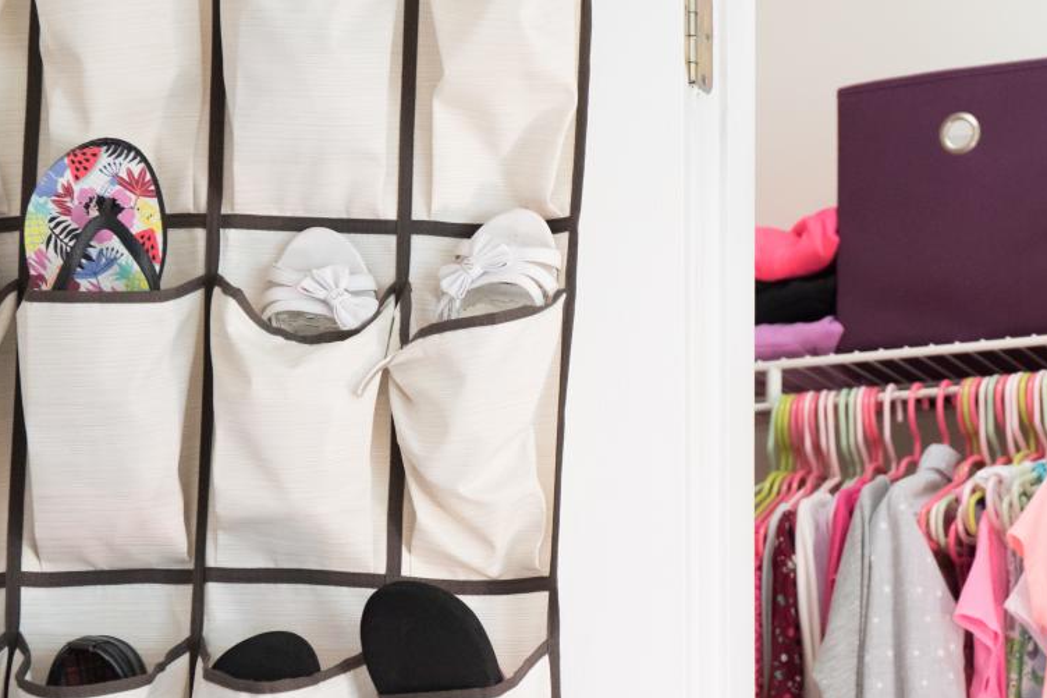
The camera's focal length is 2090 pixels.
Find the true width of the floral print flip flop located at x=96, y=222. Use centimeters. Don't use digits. Nine centimetres.
